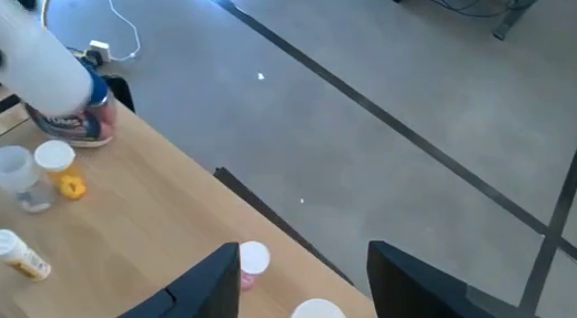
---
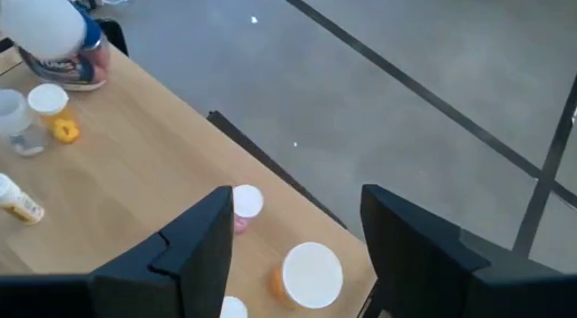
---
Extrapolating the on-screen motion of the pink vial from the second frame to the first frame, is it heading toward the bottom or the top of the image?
the bottom
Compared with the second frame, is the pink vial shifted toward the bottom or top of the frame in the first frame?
bottom
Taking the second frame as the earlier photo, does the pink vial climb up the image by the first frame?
no
